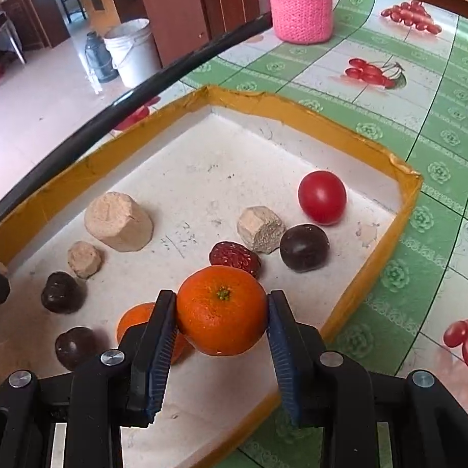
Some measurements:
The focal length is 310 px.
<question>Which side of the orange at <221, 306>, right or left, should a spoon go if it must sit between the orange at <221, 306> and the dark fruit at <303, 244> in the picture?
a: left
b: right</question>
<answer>b</answer>
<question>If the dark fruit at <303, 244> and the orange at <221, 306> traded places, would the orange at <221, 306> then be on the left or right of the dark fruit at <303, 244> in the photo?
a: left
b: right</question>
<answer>b</answer>
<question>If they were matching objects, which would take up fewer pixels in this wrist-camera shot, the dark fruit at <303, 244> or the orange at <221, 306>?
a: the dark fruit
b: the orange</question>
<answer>a</answer>
